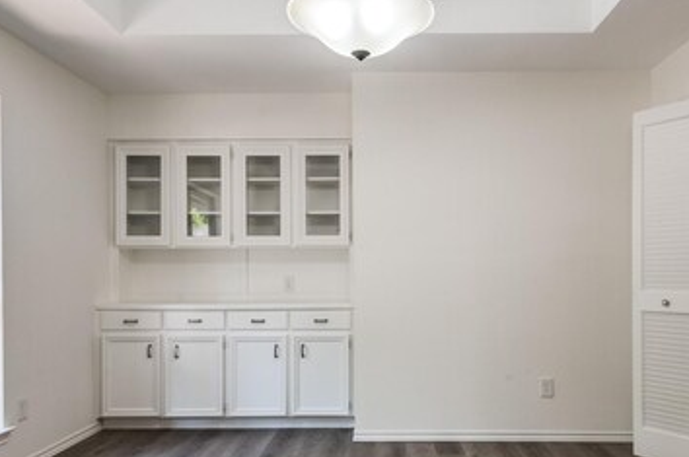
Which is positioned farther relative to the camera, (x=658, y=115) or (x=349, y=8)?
(x=658, y=115)

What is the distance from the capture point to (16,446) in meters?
3.04

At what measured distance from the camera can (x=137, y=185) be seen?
4.32 metres

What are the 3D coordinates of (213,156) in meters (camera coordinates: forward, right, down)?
(4.26, -1.03, -0.55)

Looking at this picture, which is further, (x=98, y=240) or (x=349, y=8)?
(x=98, y=240)

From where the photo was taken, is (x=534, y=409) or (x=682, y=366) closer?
(x=682, y=366)

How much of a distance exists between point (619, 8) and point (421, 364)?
2466 mm

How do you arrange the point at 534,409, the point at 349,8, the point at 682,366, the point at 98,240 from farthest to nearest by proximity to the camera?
the point at 98,240 → the point at 534,409 → the point at 682,366 → the point at 349,8

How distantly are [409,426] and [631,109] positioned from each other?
108 inches

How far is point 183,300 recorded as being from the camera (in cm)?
423

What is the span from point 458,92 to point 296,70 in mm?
1149

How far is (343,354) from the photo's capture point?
3.75 meters

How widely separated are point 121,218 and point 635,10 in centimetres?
381

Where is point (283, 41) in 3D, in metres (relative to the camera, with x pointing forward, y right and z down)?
(3.27, -0.35, -1.11)

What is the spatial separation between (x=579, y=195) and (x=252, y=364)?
2.69m

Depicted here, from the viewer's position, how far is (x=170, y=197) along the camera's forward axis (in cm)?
421

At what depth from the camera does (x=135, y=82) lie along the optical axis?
4.09 m

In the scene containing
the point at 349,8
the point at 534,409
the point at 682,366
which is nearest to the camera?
the point at 349,8

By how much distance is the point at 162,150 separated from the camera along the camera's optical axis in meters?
4.27

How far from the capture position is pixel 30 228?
3318 mm

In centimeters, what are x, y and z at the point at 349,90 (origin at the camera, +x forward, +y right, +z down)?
(412, 6, -105)

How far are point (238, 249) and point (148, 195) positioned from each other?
0.82 metres

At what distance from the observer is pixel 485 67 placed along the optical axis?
3.59 meters
